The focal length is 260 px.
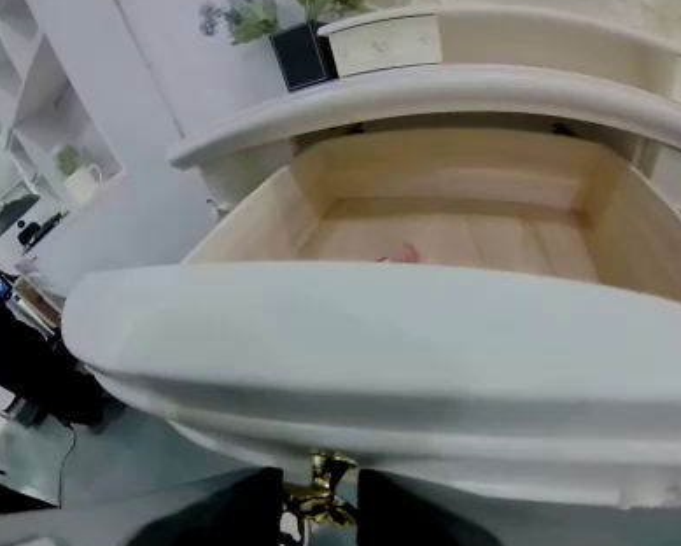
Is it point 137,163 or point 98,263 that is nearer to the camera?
point 98,263

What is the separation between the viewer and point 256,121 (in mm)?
232

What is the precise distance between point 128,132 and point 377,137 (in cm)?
81.1

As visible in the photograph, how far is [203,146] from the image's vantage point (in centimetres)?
27.1

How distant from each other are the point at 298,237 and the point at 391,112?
0.444 feet

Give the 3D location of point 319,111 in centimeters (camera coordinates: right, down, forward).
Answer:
(-1.5, -12.9, 20.4)

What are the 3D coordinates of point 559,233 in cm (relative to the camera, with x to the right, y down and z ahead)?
(20.7, -4.7, 22.2)

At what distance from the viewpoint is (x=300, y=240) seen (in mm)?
265

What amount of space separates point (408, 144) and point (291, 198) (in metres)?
0.136

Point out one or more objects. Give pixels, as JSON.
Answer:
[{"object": "gold handle", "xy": [322, 483]}]

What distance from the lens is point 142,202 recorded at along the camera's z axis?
2.347 feet

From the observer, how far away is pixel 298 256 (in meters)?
0.252

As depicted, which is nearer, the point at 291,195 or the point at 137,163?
the point at 291,195

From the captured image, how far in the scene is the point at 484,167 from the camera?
265mm

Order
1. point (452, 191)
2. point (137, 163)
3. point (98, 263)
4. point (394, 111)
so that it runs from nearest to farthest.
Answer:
point (394, 111) → point (452, 191) → point (98, 263) → point (137, 163)

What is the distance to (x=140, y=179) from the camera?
703 mm

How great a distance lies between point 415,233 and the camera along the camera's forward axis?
21.4 centimetres

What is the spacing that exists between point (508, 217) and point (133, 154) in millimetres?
941
